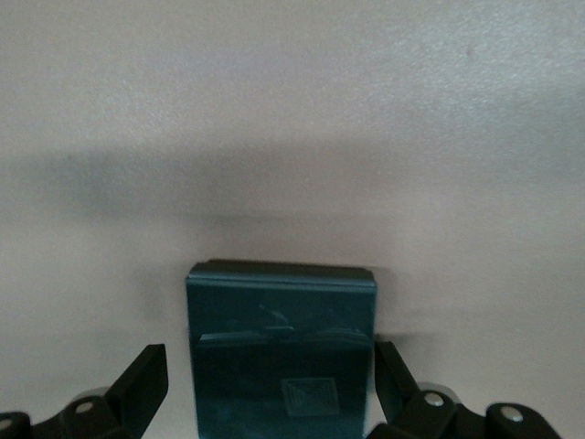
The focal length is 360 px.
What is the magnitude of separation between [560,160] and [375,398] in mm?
117

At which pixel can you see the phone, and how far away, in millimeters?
(281, 351), 129 millimeters

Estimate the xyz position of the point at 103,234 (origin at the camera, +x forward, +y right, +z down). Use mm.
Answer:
(145, -79, 6)

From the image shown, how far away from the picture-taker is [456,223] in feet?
0.428

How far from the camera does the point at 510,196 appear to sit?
126mm

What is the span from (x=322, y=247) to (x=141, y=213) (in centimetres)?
7.3

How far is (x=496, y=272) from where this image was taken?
5.25 inches

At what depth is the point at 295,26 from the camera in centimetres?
12.0

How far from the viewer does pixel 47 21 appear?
0.418 feet

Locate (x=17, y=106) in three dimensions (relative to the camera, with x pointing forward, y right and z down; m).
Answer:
(0.136, -0.107, -0.044)

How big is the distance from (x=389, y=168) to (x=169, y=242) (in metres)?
0.091

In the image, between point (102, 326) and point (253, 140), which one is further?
point (102, 326)

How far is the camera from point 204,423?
0.453 feet

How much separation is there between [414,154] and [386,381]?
8.4 cm

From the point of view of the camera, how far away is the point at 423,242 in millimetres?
133

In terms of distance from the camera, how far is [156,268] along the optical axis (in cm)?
14.6

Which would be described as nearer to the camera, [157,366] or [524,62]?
[524,62]
